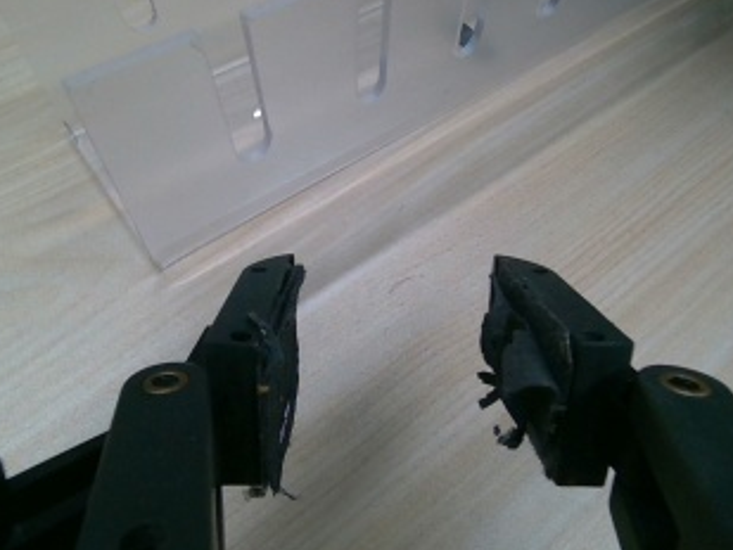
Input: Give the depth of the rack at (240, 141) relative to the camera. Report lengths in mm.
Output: The rack at (240, 141) appears at a camera distance of 128 millimetres.
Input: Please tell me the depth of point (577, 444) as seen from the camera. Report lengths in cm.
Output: Looking through the camera, point (577, 444) is about 7.6 centimetres away.
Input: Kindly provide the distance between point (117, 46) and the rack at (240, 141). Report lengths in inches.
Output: Going straight from point (117, 46) to the rack at (240, 141) covers 2.6 inches.
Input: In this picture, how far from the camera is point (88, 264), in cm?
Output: Along the camera's viewing axis, point (88, 264) is 14.8 centimetres out.
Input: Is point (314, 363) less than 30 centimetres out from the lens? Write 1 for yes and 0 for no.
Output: 1
